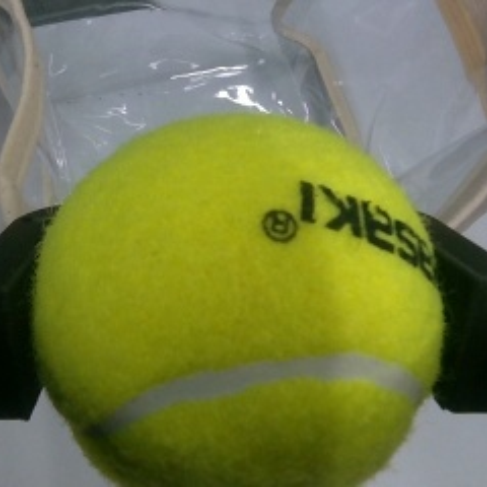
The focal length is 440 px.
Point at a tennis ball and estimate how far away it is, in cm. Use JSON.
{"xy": [238, 305], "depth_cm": 5.7}
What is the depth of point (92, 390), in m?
0.063
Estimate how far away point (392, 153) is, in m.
0.346
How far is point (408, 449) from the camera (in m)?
0.295
